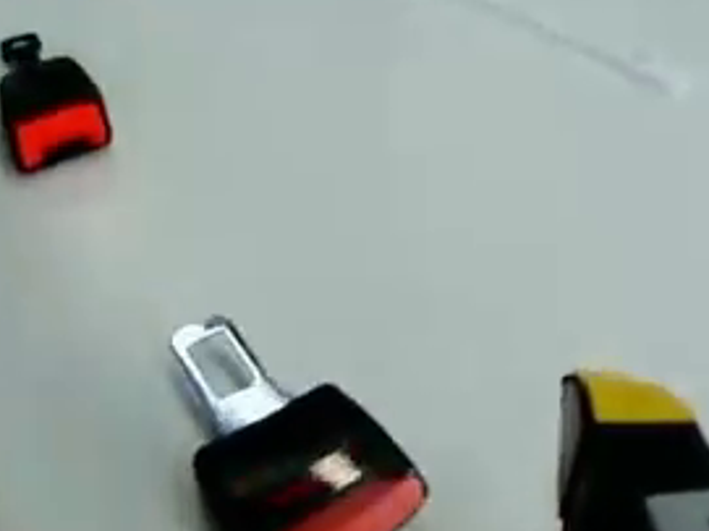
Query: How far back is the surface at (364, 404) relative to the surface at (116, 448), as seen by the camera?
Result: About 2.4 cm.
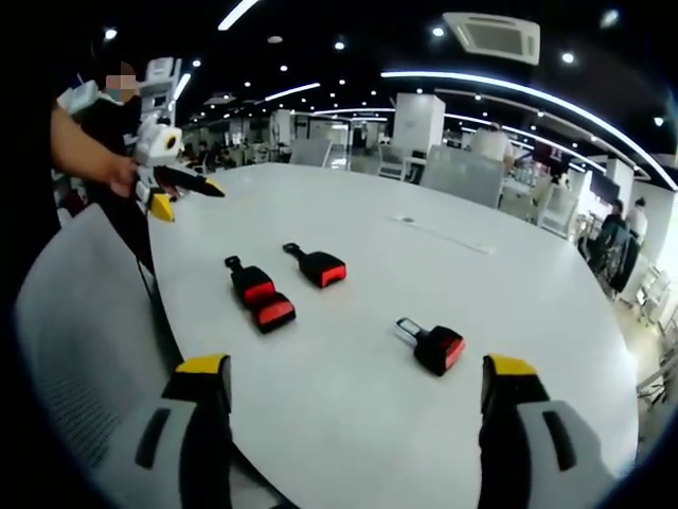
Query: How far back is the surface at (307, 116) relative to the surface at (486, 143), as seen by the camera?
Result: About 350.3 cm.
